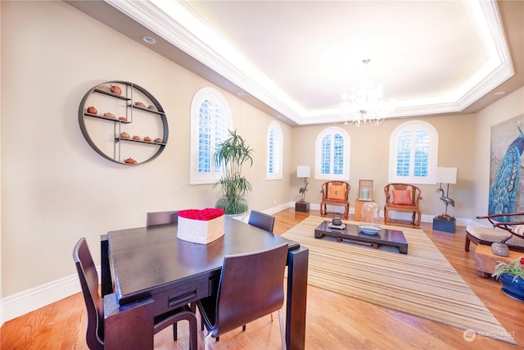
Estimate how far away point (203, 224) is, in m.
1.38
